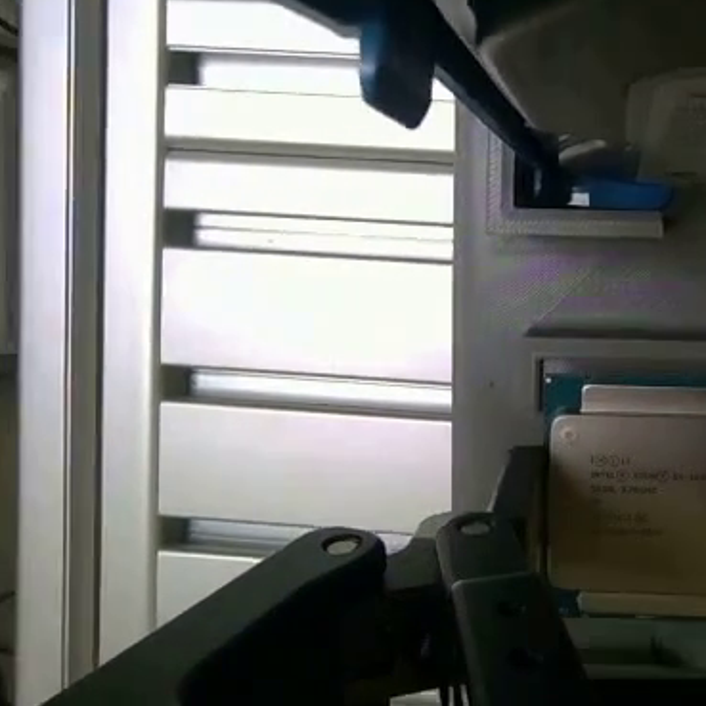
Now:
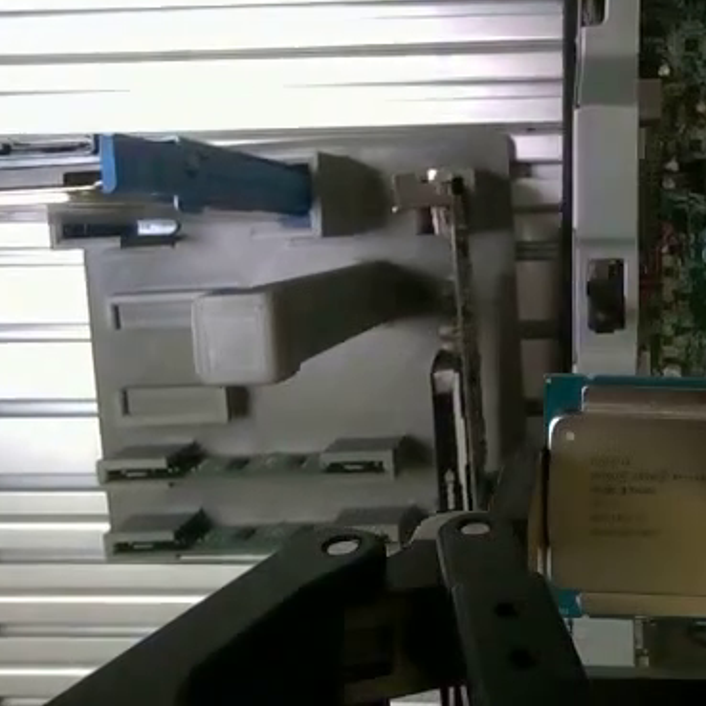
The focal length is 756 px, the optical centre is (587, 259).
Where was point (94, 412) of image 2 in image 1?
hidden
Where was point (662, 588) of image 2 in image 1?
moved
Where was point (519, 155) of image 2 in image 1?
out of view
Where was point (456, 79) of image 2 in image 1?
out of view
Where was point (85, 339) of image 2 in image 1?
[424, 415]
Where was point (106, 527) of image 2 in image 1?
out of view
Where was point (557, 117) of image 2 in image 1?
out of view
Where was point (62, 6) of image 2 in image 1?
out of view
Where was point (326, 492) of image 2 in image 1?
out of view
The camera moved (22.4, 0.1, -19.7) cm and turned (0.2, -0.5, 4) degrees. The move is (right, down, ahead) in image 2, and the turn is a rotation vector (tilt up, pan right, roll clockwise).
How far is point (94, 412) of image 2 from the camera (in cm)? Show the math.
Match in image 1: hidden, so can't triangulate
Depth by eye ≈ 38.6 cm
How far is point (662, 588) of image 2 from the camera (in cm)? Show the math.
Match in image 1: it moved, so can't triangulate
Depth by eye ≈ 13.5 cm
